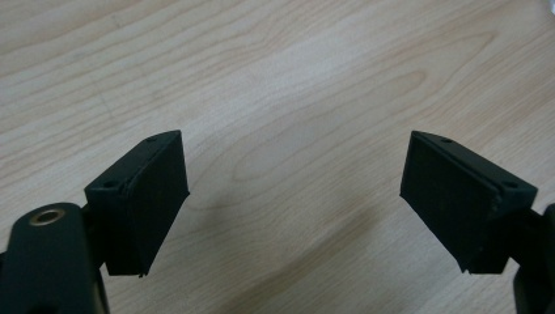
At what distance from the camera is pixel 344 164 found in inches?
4.93

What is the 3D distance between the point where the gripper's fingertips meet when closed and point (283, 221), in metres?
0.032

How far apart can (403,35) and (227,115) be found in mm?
102

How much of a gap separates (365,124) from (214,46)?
0.085 metres

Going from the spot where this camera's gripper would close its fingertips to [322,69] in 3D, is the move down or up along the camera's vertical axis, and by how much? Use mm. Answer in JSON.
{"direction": "up", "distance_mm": 39}

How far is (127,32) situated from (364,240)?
15.3cm

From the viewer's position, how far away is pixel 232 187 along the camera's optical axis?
0.121 meters

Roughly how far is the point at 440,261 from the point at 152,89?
14.7 cm

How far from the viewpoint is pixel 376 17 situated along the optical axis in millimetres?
153

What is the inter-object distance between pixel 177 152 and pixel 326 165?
0.063m

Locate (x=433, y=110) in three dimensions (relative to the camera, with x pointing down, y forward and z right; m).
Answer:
(-0.022, 0.135, 0.075)

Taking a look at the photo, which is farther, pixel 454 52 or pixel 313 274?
pixel 454 52

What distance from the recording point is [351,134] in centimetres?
13.0

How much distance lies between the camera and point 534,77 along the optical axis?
14.3 cm

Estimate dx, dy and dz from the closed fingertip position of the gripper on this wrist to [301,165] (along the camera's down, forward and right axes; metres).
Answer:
(0.008, 0.017, 0.006)

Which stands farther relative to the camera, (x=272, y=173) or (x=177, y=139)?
(x=272, y=173)

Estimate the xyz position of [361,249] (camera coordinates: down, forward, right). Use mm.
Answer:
(37, 113, 34)

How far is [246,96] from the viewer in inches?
5.34

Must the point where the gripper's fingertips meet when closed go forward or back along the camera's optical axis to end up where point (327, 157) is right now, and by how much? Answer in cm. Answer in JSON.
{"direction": "forward", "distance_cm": 1.8}

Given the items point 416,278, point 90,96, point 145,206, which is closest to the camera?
point 145,206

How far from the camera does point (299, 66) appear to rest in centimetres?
14.2

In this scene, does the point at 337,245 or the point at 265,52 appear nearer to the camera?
the point at 337,245

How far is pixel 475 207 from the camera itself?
7.3 centimetres

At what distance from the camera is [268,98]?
13.5 cm

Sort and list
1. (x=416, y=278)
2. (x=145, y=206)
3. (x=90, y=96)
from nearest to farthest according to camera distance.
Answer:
1. (x=145, y=206)
2. (x=416, y=278)
3. (x=90, y=96)

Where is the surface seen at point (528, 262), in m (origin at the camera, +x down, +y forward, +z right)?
(0.024, 0.065, 0.058)

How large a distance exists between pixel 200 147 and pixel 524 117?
154 mm
